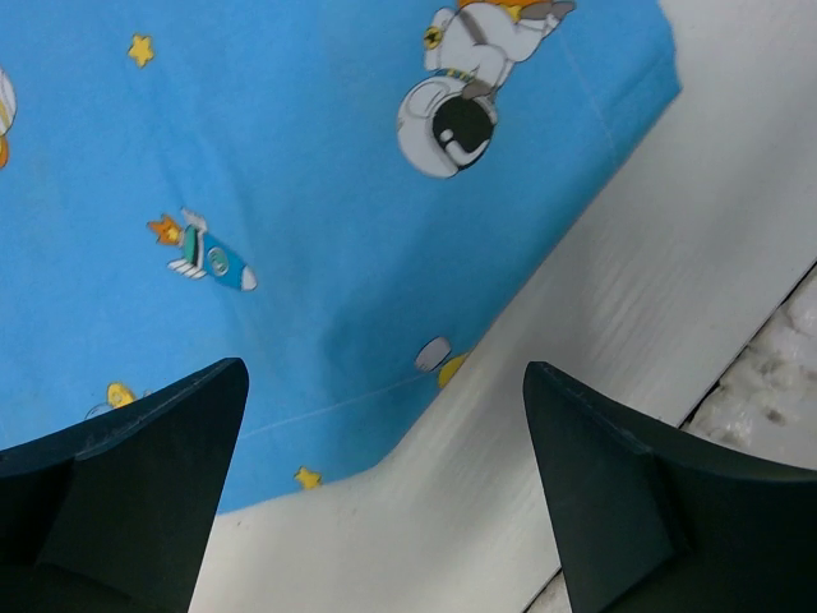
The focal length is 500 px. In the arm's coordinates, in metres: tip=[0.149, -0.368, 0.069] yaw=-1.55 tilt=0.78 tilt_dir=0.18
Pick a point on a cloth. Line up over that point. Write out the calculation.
Cloth: pixel (319, 166)
Going straight down, the gripper lands at: (409, 343)
Offset right in the image ≈ -0.036 m
Offset up in the image ≈ 0.069 m
Image right, in the arm's axes = (cos(yaw), sin(yaw)) = (cos(-1.55), sin(-1.55)) = (0.021, -1.000)
Image up, in the arm's axes = (-sin(yaw), cos(yaw)) = (1.000, 0.021)
Move = offset right × image right + offset up × image up = -0.036 × (0.021, -1.000) + 0.069 × (1.000, 0.021) = (0.068, 0.037) m
Target = tip + move = (0.149, -0.368) + (0.068, 0.037) = (0.217, -0.331) m
Length of the move = √(0.068² + 0.037²) = 0.077 m
Lined up before moving (within 0.02 m)? 0.077 ≥ 0.02, so no
